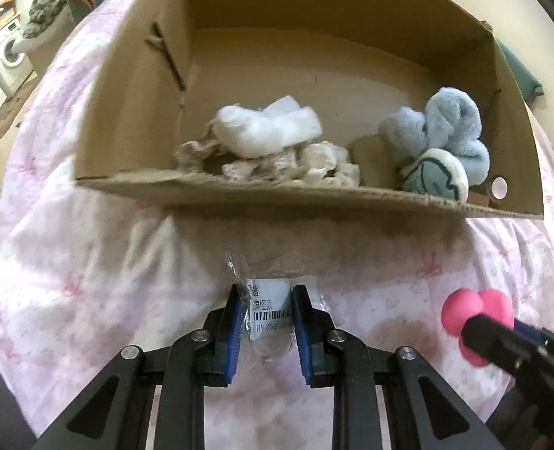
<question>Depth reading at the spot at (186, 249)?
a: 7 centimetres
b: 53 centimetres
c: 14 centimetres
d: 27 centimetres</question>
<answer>c</answer>
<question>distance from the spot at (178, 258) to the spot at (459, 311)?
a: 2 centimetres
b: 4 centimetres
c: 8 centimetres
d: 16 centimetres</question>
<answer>d</answer>
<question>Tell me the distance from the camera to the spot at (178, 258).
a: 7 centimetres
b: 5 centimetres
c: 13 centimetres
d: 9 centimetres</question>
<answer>c</answer>
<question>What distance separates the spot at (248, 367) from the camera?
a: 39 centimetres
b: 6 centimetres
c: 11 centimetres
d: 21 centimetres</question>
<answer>c</answer>
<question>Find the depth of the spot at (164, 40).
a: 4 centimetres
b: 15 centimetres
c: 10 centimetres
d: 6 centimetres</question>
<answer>c</answer>
